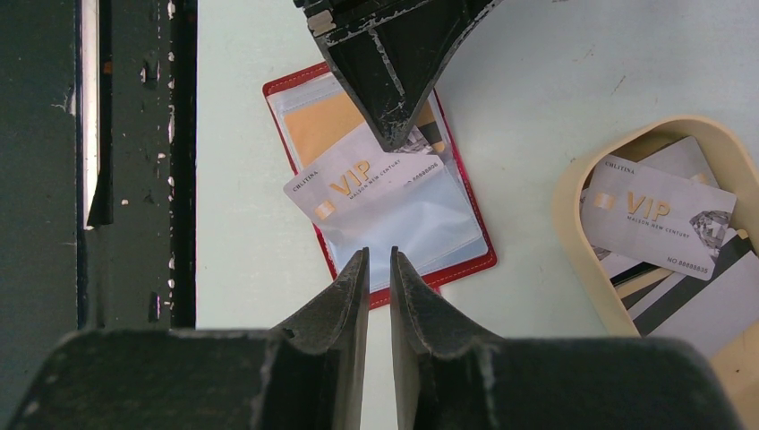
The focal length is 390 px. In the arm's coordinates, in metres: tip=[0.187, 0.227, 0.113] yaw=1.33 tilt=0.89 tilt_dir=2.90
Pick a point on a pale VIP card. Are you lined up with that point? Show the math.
Pale VIP card: pixel (654, 215)
Spot straight below the gripper: (378, 242)
Error right in the picture ≈ 0.162 m
Error up in the picture ≈ 0.017 m
Picture right, in the arm's axes = (cos(yaw), sin(yaw)) = (cos(1.33), sin(1.33)) = (0.238, 0.971)
Picture up, in the arm's axes = (-sin(yaw), cos(yaw)) = (-0.971, 0.238)
Move = error right · picture right + error up · picture up = 0.162 · (0.238, 0.971) + 0.017 · (-0.971, 0.238) = (0.022, 0.161) m
Goal = tip + move = (0.187, 0.227) + (0.022, 0.161) = (0.209, 0.388) m
Length of the move = √(0.022² + 0.161²) = 0.162 m
Lined up (within 0.02 m)? 0.162 ≥ 0.02, so no
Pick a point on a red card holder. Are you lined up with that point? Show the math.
Red card holder: pixel (447, 275)
Spot straight below the gripper: (378, 242)
Error right in the picture ≈ 0.045 m
Error up in the picture ≈ -0.022 m
Picture right, in the arm's axes = (cos(yaw), sin(yaw)) = (cos(1.33), sin(1.33)) = (0.238, 0.971)
Picture up, in the arm's axes = (-sin(yaw), cos(yaw)) = (-0.971, 0.238)
Move = error right · picture right + error up · picture up = 0.045 · (0.238, 0.971) + (-0.022) · (-0.971, 0.238) = (0.032, 0.038) m
Goal = tip + move = (0.187, 0.227) + (0.032, 0.038) = (0.219, 0.265) m
Length of the move = √(0.032² + 0.038²) = 0.050 m
Lined up (within 0.02 m)? 0.050 ≥ 0.02, so no
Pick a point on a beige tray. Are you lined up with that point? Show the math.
Beige tray: pixel (736, 360)
Spot straight below the gripper: (378, 242)
Error right in the picture ≈ 0.233 m
Error up in the picture ≈ -0.078 m
Picture right, in the arm's axes = (cos(yaw), sin(yaw)) = (cos(1.33), sin(1.33)) = (0.238, 0.971)
Picture up, in the arm's axes = (-sin(yaw), cos(yaw)) = (-0.971, 0.238)
Move = error right · picture right + error up · picture up = 0.233 · (0.238, 0.971) + (-0.078) · (-0.971, 0.238) = (0.131, 0.208) m
Goal = tip + move = (0.187, 0.227) + (0.131, 0.208) = (0.318, 0.435) m
Length of the move = √(0.131² + 0.208²) = 0.246 m
Lined up (within 0.02 m)? 0.246 ≥ 0.02, so no
